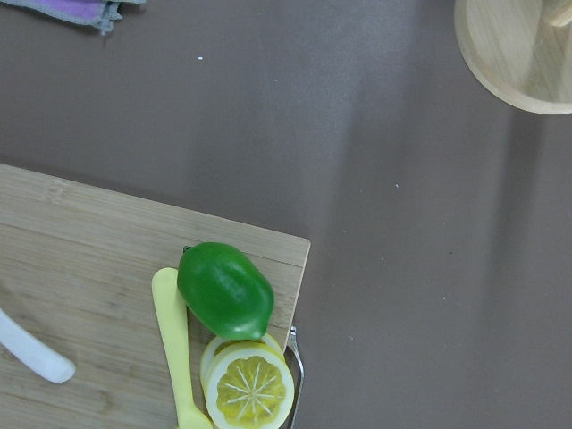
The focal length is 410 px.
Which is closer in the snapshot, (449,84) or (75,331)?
(75,331)

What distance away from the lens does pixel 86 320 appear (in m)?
0.289

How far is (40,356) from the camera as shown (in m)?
0.275

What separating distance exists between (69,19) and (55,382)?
26.8 cm

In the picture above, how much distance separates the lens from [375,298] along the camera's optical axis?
0.308 meters

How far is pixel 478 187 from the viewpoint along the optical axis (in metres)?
0.317

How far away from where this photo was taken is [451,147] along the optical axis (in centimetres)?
31.9

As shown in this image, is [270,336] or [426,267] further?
[426,267]

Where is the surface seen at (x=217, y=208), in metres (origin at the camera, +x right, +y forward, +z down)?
(-0.052, 0.312, -0.003)

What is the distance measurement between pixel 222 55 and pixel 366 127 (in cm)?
12.6

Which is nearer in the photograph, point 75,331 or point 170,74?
point 75,331

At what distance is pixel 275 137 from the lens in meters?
0.318

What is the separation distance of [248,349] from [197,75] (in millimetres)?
207

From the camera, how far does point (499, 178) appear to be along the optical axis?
1.041 ft

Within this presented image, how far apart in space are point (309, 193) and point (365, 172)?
4.6 centimetres

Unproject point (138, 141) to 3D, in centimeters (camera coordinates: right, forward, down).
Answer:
(-11.3, 31.5, -5.5)

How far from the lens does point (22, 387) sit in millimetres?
284

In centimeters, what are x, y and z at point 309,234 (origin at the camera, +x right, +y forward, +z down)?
(1.7, 31.1, 1.6)

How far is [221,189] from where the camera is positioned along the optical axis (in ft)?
1.027

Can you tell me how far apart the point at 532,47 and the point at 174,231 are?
0.304 m

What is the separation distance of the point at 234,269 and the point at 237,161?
0.097 meters
